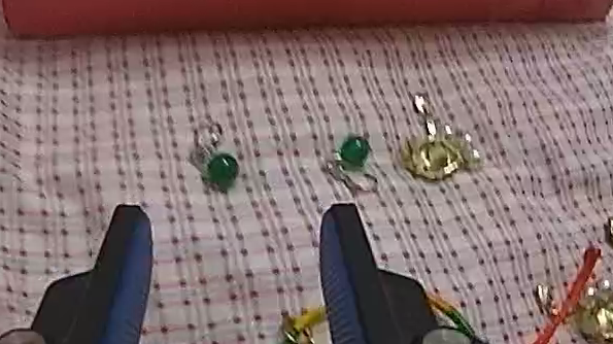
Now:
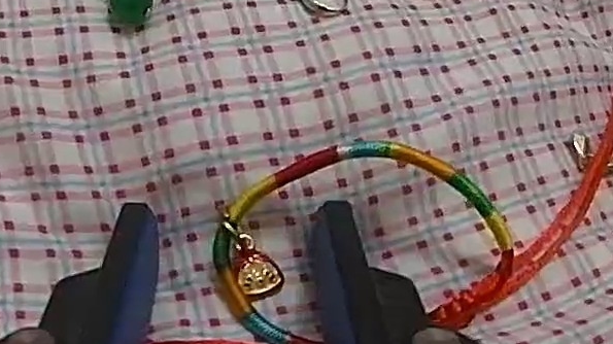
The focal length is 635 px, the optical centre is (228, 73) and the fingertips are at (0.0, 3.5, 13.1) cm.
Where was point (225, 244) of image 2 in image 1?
out of view
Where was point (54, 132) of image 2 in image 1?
[159, 258]
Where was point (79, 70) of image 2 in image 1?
[182, 217]
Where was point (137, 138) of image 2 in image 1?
[224, 261]
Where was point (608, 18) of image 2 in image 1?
[576, 192]
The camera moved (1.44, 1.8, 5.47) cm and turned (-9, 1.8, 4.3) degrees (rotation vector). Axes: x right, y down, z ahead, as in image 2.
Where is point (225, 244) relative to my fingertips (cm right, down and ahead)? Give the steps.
In image 1: out of view, so can't triangulate
Depth by eye ≈ 10.7 cm
Right of the camera = (x - centre x) · depth / focal length = (225 - 228) · 10.7 / 635 = -0.1 cm
Down from the camera = (y - centre y) · depth / focal length = (244 - 73) · 10.7 / 635 = 2.9 cm
From the fingertips = (right, down, depth) - fingertips = (-0.1, 2.9, 10.7) - (0.0, 3.5, 13.1) = (-0.1, -0.6, -2.4) cm
If I closed now, would that point be between the fingertips? maybe
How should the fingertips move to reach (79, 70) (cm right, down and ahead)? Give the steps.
In image 1: (182, 217)
Lens distortion: small
Corrected for the turn = (182, 217) rotated by (9, -1.8, -4.3) degrees = (170, 119)
Disparity in x = 170 - 79 = 91 px
Pixels from centre = 170 - 228 = -58 px
Depth = (focal length · move right - pixels from centre · move ahead) / disparity = (635 · 1.44 - (-58) · 5.47) / 91 = (914.4 - (-317.26)) / 91 = 1231.66 / 91 = 13.5 cm
Right of the camera = (x - centre x) · depth / focal length = (79 - 228) · 13.5 / 635 = -3.2 cm
Down from the camera = (y - centre y) · depth / focal length = (70 - 73) · 13.5 / 635 = -0.1 cm
From the fingertips = (right, down, depth) - fingertips = (-3.2, -0.1, 13.5) - (0.0, 3.5, 13.1) = (-3.2, -3.6, 0.4) cm
If I closed now, would that point be between the fingertips? no
